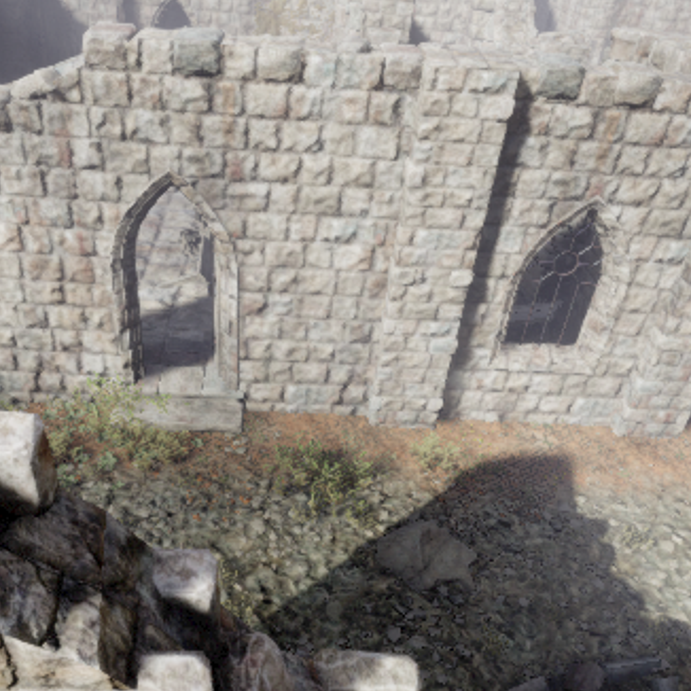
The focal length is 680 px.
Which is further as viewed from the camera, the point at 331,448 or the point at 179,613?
the point at 331,448

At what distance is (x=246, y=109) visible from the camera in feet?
33.5

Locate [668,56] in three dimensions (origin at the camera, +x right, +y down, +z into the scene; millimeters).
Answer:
(6111, -5401, 13732)

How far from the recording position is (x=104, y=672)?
2365 mm

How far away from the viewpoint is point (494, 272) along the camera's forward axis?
11904 millimetres

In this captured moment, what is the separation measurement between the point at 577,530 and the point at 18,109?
10.7m

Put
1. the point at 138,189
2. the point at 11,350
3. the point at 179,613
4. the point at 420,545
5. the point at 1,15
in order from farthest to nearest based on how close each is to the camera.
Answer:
the point at 1,15 → the point at 11,350 → the point at 138,189 → the point at 420,545 → the point at 179,613

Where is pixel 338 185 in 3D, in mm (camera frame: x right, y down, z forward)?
(-136, -2445, 10921)

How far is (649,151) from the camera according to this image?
36.0ft

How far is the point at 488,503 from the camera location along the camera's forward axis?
453 inches

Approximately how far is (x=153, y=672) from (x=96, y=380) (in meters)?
10.5

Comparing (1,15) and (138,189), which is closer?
(138,189)

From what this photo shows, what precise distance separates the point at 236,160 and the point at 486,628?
7728 millimetres

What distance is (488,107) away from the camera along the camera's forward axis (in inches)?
398

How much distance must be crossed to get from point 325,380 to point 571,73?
6.37 metres

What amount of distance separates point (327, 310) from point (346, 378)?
1522 millimetres

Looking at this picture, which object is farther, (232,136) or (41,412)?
(41,412)

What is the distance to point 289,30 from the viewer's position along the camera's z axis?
1109 inches

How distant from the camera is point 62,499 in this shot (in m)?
2.78

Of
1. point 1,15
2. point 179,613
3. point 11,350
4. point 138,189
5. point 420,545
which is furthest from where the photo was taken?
point 1,15

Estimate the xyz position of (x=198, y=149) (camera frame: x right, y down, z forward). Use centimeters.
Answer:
(-223, -289, 1048)

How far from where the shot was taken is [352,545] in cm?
1031

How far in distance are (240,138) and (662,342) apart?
809 centimetres
